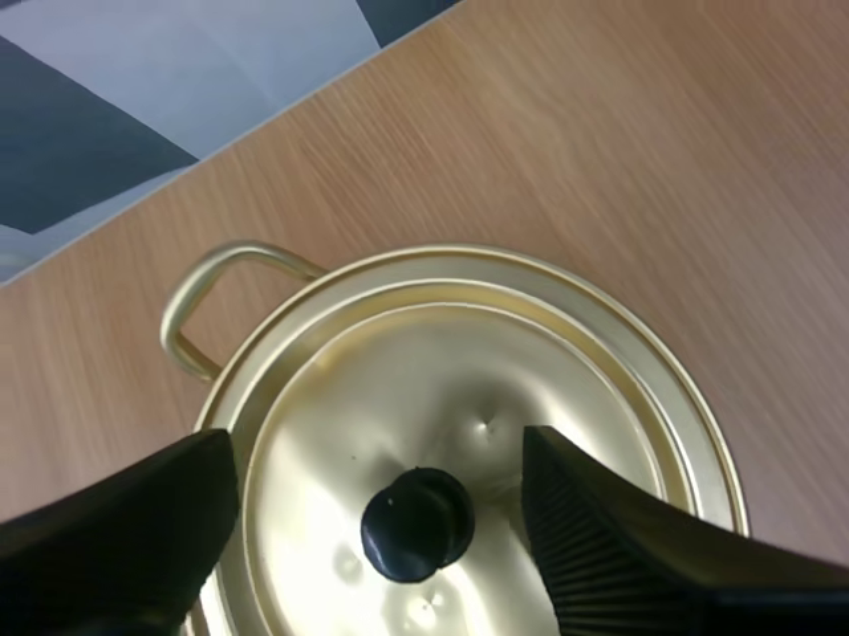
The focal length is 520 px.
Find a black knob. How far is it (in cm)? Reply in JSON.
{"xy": [417, 524], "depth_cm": 12.9}
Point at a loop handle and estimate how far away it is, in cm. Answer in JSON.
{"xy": [196, 280], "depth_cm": 27.7}
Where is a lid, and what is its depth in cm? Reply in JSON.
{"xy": [531, 384], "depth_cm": 16.5}
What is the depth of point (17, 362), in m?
0.302
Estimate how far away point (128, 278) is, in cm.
29.1
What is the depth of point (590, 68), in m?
0.245
